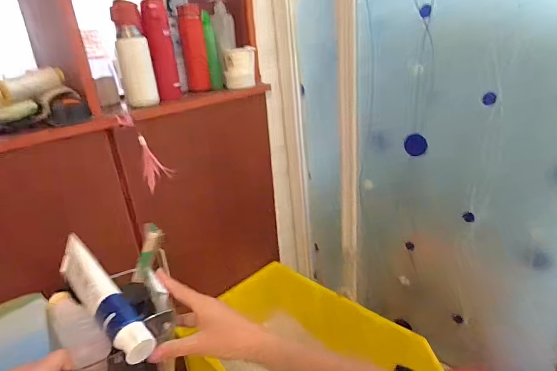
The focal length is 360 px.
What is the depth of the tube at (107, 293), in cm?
40.4
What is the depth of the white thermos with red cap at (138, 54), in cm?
86.2
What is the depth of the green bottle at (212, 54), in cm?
108.6
